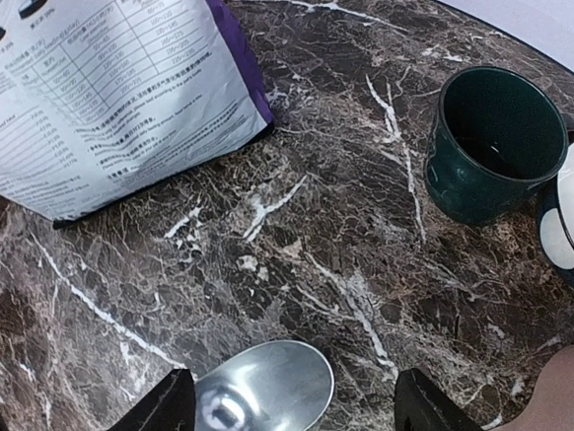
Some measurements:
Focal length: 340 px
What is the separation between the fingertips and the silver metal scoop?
roughly 7.8 cm
